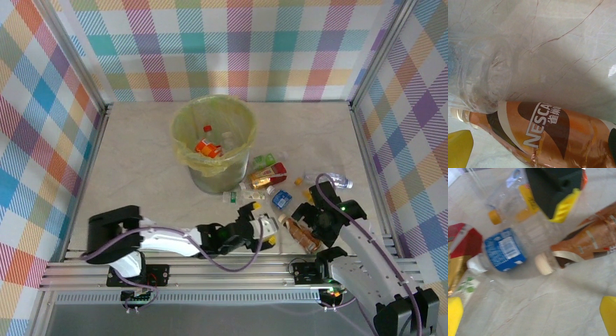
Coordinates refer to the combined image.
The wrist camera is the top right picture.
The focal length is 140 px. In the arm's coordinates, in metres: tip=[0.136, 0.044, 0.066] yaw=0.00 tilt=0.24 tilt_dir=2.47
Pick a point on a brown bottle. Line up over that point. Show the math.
Brown bottle: pixel (543, 133)
Going straight down, the gripper lands at: (543, 126)
Gap right in the picture ~ 0.001 m
Gap up in the picture ~ -0.004 m
Picture right, in the arm's axes = (cos(yaw), sin(yaw)) = (cos(0.00), sin(0.00)) = (1.000, 0.000)
Picture up, in the arm's axes = (-sin(yaw), cos(yaw)) = (0.000, 1.000)
Move = gap right * picture right + gap up * picture up = 0.001 * (1.000, 0.000) + (-0.004) * (0.000, 1.000) = (0.001, -0.004) m
Target = tip + move = (0.136, 0.044) + (0.001, -0.004) = (0.137, 0.040) m
Length of the move = sqrt(0.001**2 + (-0.004)**2) = 0.004 m
Already lined up (within 0.02 m)? 0.004 < 0.02, so yes
